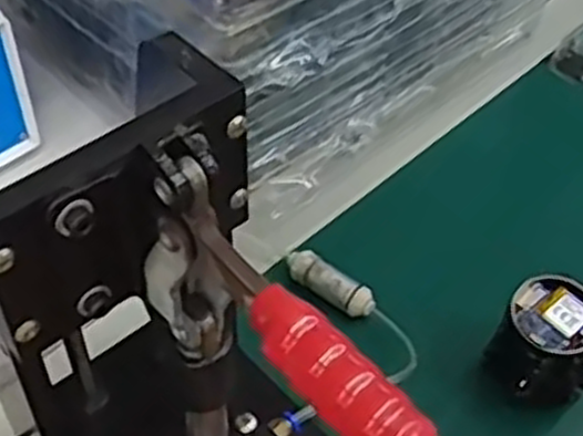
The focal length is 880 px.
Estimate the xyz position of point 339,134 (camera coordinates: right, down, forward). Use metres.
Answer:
(0.030, -0.052, 0.544)

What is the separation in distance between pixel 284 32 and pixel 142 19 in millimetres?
75

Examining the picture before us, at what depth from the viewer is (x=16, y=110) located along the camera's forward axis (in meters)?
0.527

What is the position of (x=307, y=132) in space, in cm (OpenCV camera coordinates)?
(1.0, -5.1, 51.6)

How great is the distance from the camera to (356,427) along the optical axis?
0.214 metres

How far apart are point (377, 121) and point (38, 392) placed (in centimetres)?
30.8

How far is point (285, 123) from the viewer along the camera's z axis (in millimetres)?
494

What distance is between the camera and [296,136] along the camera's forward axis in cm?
50.9

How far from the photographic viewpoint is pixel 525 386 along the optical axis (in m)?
0.453

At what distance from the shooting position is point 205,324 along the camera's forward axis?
273 millimetres

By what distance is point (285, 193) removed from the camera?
51.9 centimetres

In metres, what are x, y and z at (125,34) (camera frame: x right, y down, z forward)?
(-0.091, -0.100, 0.478)

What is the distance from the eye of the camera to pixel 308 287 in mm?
499

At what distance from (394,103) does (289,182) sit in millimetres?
96

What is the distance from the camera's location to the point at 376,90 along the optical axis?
54.2 cm
